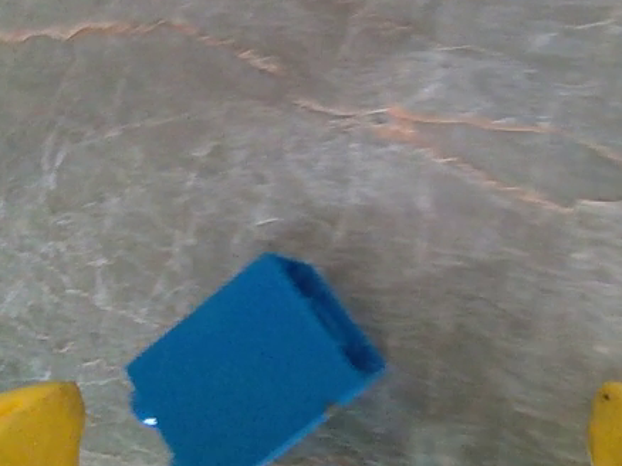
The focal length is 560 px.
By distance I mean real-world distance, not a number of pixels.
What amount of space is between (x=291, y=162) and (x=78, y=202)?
64 mm

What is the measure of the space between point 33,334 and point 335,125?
10.1cm

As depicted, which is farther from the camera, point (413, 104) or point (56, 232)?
point (56, 232)

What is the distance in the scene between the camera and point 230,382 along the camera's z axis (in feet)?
0.35

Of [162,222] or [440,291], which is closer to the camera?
[440,291]

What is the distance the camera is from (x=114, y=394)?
14.9cm

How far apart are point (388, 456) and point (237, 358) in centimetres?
4.6

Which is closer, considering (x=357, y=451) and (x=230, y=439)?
(x=230, y=439)

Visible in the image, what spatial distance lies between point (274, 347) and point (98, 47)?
0.11 metres

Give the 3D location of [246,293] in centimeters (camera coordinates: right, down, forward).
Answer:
(-1.2, 1.2, 11.0)

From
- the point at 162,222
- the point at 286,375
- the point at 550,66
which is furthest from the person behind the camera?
the point at 162,222

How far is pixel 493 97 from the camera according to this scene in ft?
0.43

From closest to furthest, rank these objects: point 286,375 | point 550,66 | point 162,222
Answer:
point 286,375
point 550,66
point 162,222

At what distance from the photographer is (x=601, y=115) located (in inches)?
4.93

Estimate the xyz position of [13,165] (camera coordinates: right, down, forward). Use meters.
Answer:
(-0.089, -0.020, 0.168)

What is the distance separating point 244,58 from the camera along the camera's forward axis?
5.99 inches

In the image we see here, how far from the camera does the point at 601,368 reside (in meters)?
0.12

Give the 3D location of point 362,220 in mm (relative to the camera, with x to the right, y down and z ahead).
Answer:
(13, -3, 137)

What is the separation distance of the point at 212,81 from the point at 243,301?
0.238 feet

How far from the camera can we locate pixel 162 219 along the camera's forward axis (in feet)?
0.50

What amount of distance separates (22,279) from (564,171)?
14.8cm

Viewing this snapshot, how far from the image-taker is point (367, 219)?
137 mm

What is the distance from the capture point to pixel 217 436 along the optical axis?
0.352 feet
